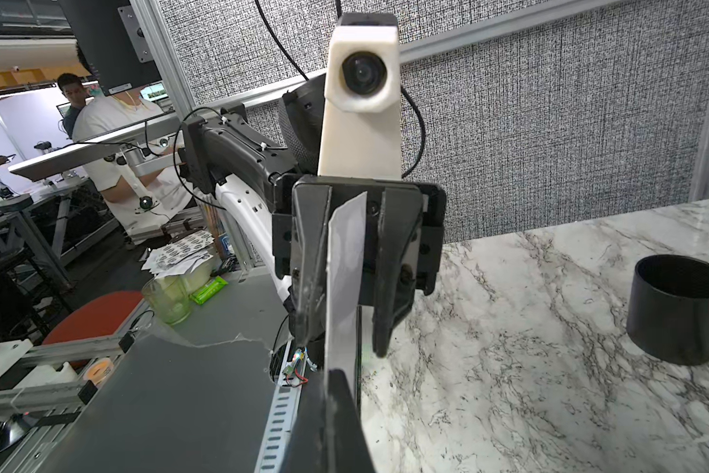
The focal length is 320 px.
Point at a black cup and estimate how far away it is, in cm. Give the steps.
Position in the image: (692, 307)
Edge pixels: (661, 359), (689, 257)
Apparent size = sqrt((689 - 661)^2 + (359 - 257)^2) = 106 px
Actual size: about 12.8 cm
Depth = focal length * actual size / apparent size = 320 * 12.8 / 106 = 38.6 cm
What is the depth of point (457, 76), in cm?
66.9
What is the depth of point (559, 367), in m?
0.44
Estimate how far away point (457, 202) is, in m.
0.78
